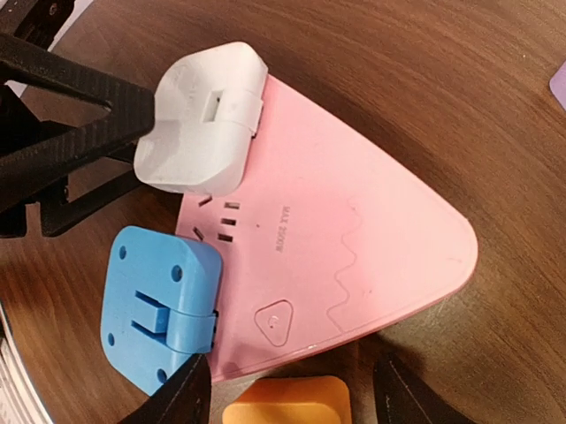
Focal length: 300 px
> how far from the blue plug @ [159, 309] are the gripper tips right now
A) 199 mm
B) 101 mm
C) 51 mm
C
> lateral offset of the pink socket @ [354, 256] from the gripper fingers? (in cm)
1.8 cm right
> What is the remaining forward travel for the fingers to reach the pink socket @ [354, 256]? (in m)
0.013 m
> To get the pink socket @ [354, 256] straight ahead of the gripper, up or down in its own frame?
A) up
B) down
A
